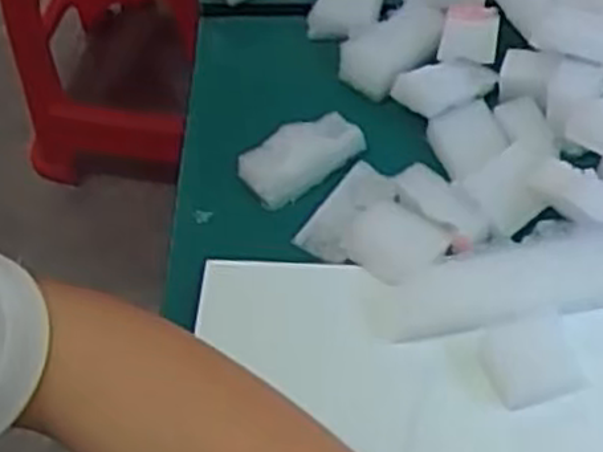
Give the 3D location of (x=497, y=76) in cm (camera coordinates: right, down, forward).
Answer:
(10.2, -7.8, 48.6)

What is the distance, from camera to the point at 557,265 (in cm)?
41.3

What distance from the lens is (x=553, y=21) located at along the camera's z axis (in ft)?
1.497

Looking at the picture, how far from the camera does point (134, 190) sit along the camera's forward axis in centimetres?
144.2

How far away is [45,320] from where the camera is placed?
37.3 centimetres

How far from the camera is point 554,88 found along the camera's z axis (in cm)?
46.4

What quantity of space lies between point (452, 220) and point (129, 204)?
3.564 feet

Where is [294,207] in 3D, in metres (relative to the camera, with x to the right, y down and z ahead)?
(-0.003, -0.009, 0.473)

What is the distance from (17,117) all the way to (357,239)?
3.911 feet

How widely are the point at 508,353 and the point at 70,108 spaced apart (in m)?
0.995

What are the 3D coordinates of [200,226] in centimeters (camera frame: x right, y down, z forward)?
(-4.9, 0.0, 47.0)

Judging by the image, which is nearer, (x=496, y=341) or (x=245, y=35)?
(x=496, y=341)

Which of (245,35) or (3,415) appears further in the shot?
(245,35)

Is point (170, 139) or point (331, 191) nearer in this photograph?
point (331, 191)

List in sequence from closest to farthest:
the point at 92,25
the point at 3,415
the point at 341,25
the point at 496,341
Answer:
the point at 3,415 < the point at 496,341 < the point at 341,25 < the point at 92,25

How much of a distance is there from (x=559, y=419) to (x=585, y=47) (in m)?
0.186

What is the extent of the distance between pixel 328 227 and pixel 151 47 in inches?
45.22

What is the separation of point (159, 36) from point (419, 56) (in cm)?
109.3

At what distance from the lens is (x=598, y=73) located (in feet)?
1.533

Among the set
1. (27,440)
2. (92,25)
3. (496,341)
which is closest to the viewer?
(496,341)

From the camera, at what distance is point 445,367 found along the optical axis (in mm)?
405

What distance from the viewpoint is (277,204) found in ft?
1.558

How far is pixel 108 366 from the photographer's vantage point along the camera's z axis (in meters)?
0.369
